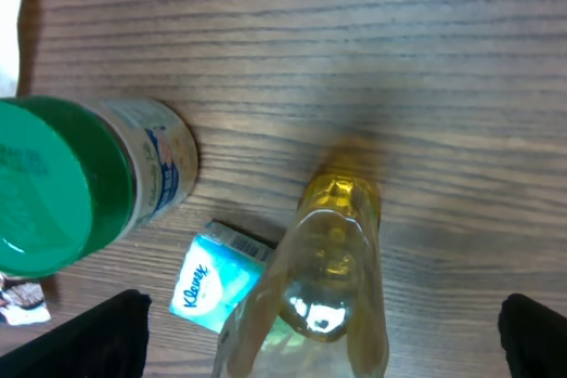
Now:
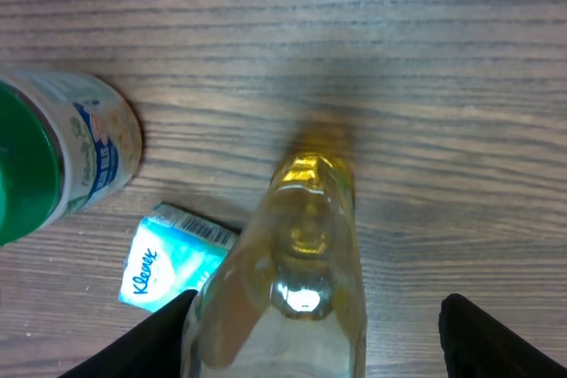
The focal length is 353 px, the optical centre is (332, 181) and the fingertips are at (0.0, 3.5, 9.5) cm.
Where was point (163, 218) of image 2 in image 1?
[214, 236]
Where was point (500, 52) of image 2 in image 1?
[549, 85]
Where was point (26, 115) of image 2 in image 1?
[110, 142]
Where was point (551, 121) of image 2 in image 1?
out of view
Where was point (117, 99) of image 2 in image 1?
[179, 123]
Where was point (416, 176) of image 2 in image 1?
[459, 204]
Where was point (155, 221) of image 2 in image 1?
[207, 238]
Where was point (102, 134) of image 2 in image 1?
[167, 158]
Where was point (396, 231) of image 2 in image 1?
[436, 257]
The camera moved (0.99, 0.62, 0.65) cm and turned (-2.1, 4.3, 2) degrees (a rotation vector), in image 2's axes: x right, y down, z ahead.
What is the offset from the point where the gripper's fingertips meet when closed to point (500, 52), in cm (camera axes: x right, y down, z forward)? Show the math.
Match in image 1: (549, 85)
Lens distortion: small
With the camera's turn undone = (549, 85) rotated by (2.1, -4.3, -2) degrees = (513, 68)
Disparity in y = 68 - 52 = 16 px
Pixels from centre = 68 - 181 = -113 px
Depth = (focal length · move down - pixels from centre · move ahead) / disparity = (353 · 0.62 - (-113) · 0.65) / 16 = (218.86 - (-73.45)) / 16 = 292.31 / 16 = 18.3 cm
Right of the camera = (x - centre x) · depth / focal length = (500 - 332) · 18.3 / 353 = 8.7 cm
Down from the camera = (y - centre y) · depth / focal length = (52 - 181) · 18.3 / 353 = -6.7 cm
From the fingertips = (right, down, depth) - fingertips = (8.7, -6.7, 18.3) - (0.0, 3.5, 9.5) = (8.7, -10.2, 8.8) cm
Between the fingers? no
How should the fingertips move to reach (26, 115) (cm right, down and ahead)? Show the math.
Match in image 1: (110, 142)
Lens distortion: small
With the camera's turn undone = (110, 142) rotated by (2.1, -4.3, -2) degrees = (68, 135)
Disparity in x = 68 - 26 = 42 px
Pixels from centre = 68 - 332 = -264 px
Depth = (focal length · move right - pixels from centre · move ahead) / disparity = (353 · 0.99 - (-264) · 0.65) / 42 = (349.47 - (-171.6)) / 42 = 521.07 / 42 = 12.4 cm
Right of the camera ≈ -10.9 cm
Down from the camera ≈ -2.4 cm
From the fingertips = (right, down, depth) - fingertips = (-10.9, -2.4, 12.4) - (0.0, 3.5, 9.5) = (-10.9, -5.9, 2.9) cm
Between the fingers? no
